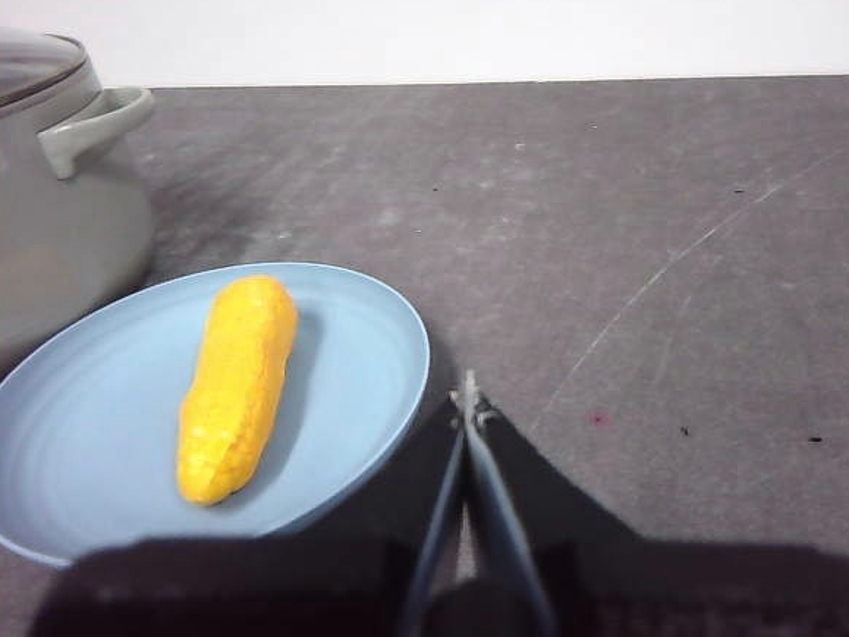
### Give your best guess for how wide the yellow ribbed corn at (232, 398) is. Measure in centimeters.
I'd estimate 3.6 centimeters.

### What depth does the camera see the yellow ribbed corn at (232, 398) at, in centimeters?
Around 27.4 centimeters.

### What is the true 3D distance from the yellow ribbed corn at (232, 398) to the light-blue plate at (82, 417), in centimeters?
9.3 centimeters or so.

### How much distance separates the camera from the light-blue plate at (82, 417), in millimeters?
Close to 312 millimeters.

